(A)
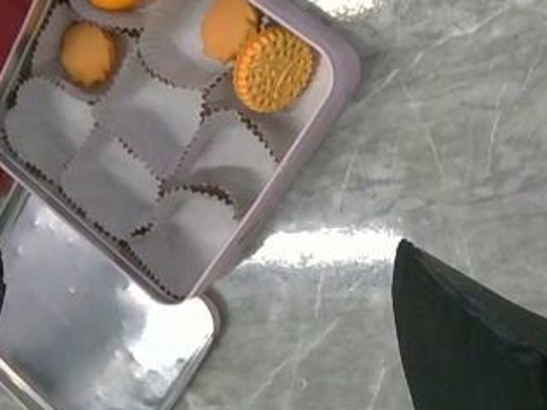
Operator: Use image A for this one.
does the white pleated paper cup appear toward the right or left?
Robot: Left.
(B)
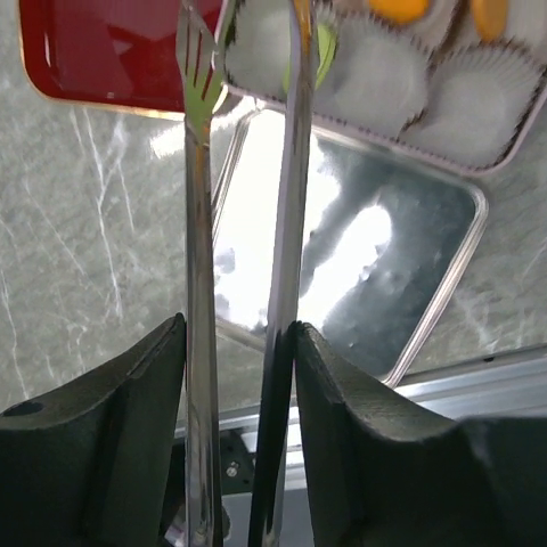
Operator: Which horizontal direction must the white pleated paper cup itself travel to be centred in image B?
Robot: Left.
